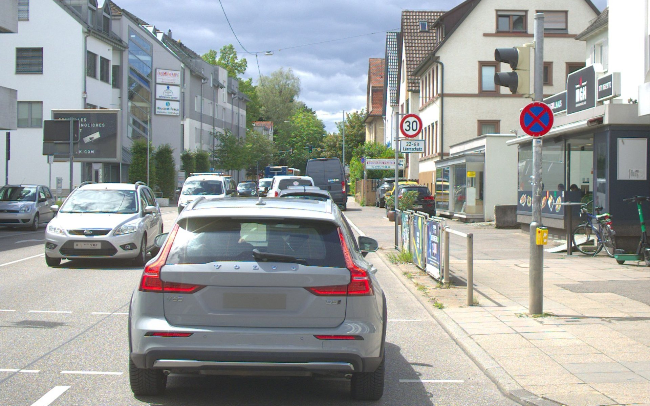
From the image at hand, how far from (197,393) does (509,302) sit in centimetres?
854

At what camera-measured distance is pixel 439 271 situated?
63.0 feet

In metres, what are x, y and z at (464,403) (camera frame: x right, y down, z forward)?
(1.06, 1.53, 8.73)

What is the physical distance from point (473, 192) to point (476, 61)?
54.0ft

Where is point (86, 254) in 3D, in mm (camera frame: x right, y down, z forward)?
(-4243, 988, 20817)

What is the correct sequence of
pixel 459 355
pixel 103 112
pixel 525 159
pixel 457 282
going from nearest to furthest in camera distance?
pixel 459 355, pixel 457 282, pixel 525 159, pixel 103 112

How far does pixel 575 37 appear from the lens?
185ft

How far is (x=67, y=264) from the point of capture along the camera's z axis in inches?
836

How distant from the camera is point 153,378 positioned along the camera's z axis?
7956 millimetres

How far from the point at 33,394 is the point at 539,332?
563cm

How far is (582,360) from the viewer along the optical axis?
34.1 ft

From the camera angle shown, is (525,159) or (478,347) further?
(525,159)

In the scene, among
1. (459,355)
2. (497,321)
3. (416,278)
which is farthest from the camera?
(416,278)

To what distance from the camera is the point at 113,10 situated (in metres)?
74.8

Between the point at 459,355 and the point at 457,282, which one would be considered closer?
the point at 459,355

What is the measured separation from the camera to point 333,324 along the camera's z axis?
24.7ft

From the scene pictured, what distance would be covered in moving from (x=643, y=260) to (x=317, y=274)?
14.8m

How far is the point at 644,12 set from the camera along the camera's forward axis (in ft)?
107

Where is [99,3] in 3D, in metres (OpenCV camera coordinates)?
(-13.74, -11.96, 71.36)

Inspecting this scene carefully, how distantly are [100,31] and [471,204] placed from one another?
31.9m

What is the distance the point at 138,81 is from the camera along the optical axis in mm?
79459

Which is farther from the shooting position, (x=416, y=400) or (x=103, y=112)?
(x=103, y=112)

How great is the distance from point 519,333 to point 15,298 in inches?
264
